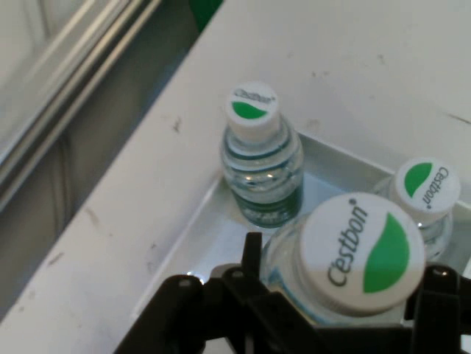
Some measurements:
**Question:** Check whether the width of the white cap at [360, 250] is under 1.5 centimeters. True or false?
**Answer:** false

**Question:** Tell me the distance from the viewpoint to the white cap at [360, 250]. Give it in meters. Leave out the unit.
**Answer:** 0.136

